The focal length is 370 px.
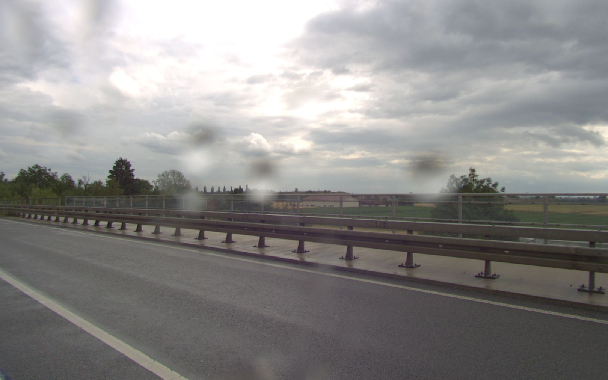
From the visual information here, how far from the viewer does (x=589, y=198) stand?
7.95 m

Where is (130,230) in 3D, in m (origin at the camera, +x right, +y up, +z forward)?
(-7.03, -1.58, 14.95)

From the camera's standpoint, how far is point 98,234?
14166 mm

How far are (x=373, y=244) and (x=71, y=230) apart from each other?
46.5ft

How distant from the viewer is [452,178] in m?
36.2

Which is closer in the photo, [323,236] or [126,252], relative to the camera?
[323,236]

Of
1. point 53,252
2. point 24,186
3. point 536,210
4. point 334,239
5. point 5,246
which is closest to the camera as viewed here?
point 334,239

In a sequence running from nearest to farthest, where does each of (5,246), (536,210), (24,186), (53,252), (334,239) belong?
(334,239), (536,210), (53,252), (5,246), (24,186)

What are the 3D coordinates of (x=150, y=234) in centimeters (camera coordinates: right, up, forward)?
(-546, -152, 1318)

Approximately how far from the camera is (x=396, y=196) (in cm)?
1064

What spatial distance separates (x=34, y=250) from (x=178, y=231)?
480 cm

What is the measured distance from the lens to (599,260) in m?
5.02

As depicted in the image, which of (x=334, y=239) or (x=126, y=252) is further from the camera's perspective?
(x=126, y=252)

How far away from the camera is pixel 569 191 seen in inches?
316

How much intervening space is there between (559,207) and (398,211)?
147 inches

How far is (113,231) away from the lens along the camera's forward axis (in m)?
14.1

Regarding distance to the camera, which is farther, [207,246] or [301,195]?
[301,195]

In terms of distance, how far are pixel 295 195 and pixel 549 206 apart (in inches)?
288

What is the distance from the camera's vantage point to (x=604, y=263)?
5.00 metres

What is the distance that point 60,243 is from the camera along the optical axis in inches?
459

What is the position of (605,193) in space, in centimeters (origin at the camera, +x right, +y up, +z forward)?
(607, -7, 777)

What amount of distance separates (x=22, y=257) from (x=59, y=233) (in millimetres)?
6862

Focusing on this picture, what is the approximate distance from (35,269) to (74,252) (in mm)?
2264
